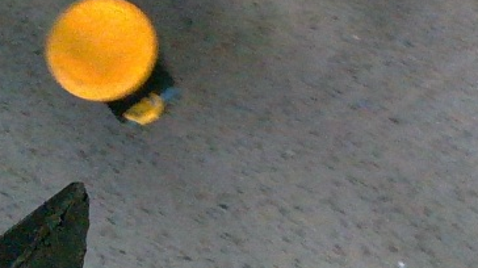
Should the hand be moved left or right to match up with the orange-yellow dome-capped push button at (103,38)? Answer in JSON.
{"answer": "left"}
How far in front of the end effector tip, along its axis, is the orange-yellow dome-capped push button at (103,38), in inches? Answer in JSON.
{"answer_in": 3.4}
